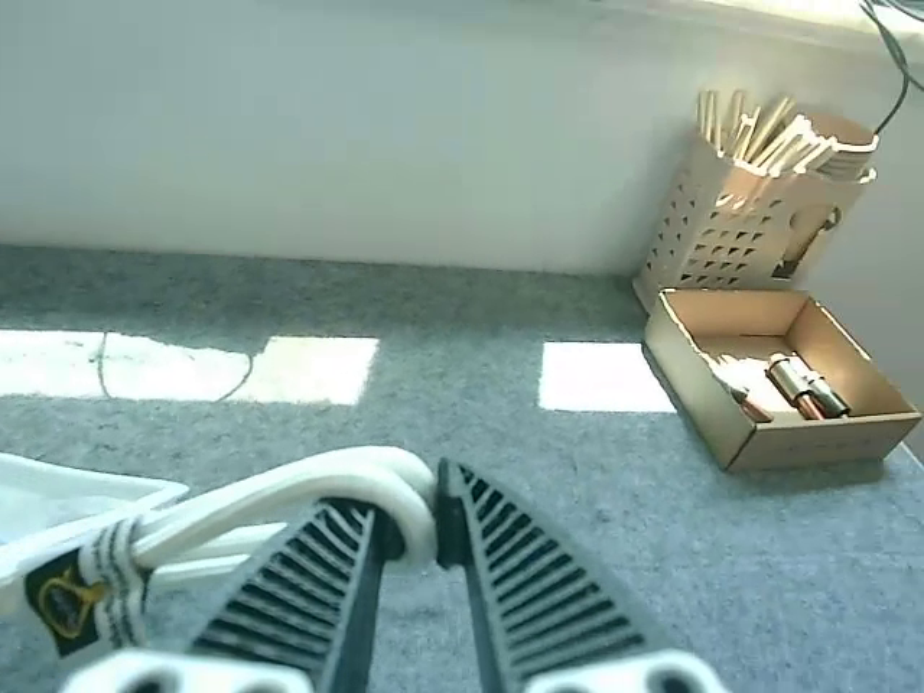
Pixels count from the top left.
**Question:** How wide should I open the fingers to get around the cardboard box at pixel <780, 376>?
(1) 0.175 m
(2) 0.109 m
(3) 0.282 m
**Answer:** 1

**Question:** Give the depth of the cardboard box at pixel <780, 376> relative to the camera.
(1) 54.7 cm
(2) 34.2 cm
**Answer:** 1

